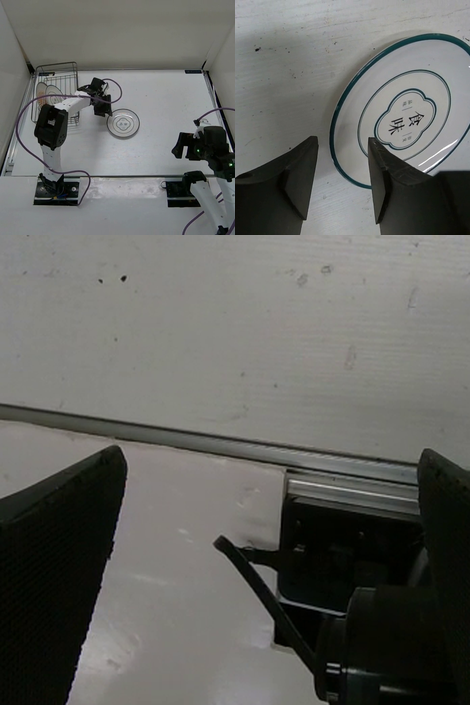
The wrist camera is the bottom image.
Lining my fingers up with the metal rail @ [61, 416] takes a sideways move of 15.7 centimeters to the left.
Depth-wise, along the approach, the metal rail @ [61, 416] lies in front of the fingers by 14.3 centimeters.
